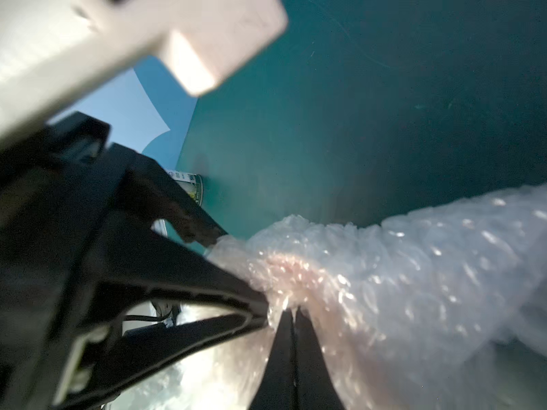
Query: distance pixel [162, 362] and pixel [532, 20]
In cm, please. Digits only.
Result: 21.7
Query: What's the camera depth reading for pixel [162, 362] in cm? Digits only.
Result: 9.1
Query: Which of the two, pixel [532, 20] or pixel [293, 93], is further from the camera?
Result: pixel [293, 93]
